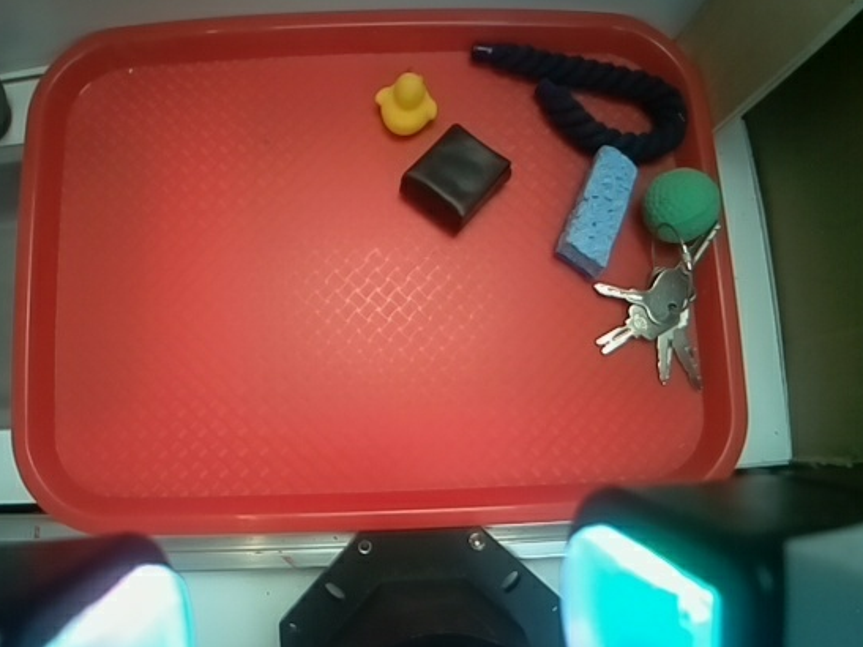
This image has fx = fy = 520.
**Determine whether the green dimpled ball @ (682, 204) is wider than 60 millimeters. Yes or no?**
No.

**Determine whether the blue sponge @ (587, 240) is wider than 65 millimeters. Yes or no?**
No.

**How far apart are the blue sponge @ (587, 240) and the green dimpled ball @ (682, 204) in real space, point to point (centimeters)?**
5.3 centimeters.

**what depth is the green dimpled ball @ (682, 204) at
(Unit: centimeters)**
27.1 centimeters.

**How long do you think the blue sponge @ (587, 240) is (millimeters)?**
69 millimeters.

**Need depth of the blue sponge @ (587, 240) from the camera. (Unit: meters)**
0.284 meters.

